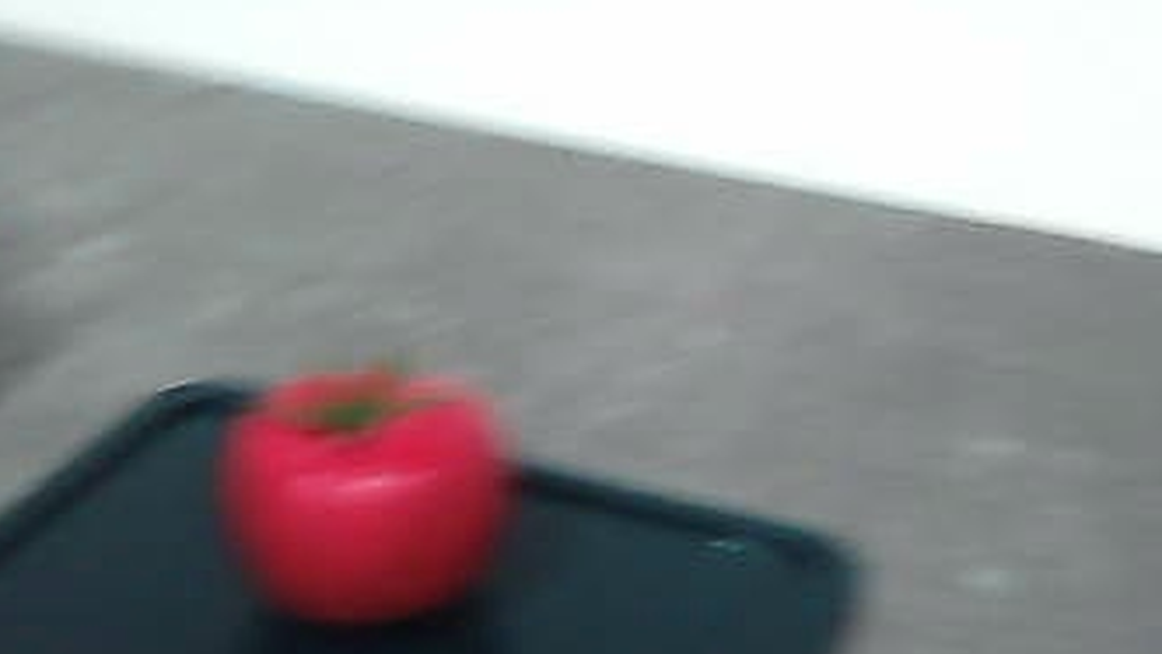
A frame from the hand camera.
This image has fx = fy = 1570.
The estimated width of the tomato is 8.4 cm.
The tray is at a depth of 48.2 cm.
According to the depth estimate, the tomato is 44.3 cm from the camera.
